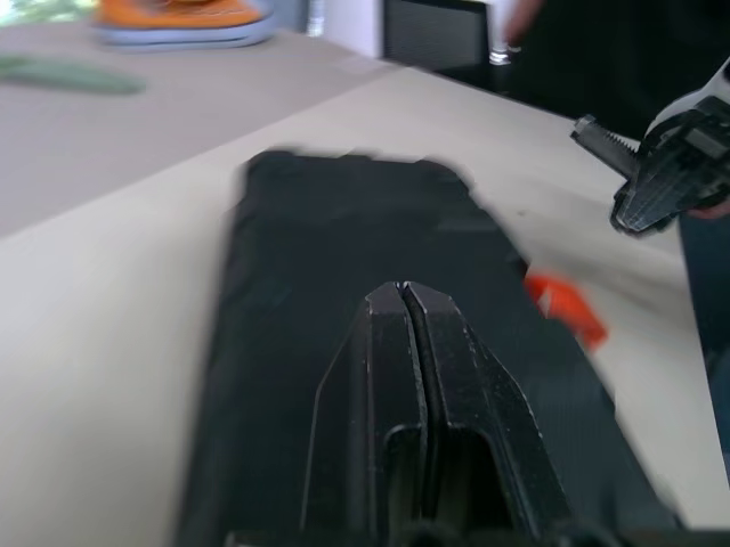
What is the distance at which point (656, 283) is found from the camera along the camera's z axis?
339 millimetres

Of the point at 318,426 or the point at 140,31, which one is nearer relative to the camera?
the point at 318,426

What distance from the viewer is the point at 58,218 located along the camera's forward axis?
10.29 inches

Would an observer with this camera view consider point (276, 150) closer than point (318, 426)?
No

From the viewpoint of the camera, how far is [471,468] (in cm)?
5.8

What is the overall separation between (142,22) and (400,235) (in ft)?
1.673

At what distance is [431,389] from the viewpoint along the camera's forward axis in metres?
0.063

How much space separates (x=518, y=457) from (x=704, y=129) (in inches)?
9.65

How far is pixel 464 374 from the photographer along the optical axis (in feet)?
0.212

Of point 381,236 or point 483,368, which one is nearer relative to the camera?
point 483,368

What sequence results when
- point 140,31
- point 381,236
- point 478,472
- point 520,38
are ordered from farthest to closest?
point 520,38, point 140,31, point 381,236, point 478,472

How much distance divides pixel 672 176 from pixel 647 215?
27mm

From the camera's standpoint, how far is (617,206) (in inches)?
9.03

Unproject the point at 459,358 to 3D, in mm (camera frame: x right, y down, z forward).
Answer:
(14, 13, 67)

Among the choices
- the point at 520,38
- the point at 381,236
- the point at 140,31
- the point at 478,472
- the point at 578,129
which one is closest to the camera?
the point at 478,472

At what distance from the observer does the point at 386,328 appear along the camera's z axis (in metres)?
0.071

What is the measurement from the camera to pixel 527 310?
0.595 feet

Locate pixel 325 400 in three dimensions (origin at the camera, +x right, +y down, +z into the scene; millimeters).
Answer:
(-5, 18, 63)

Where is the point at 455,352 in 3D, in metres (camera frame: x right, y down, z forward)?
(0.014, 0.012, 0.068)

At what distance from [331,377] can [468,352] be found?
2.1cm

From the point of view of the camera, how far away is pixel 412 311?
76 mm

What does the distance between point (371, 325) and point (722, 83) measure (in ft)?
0.882
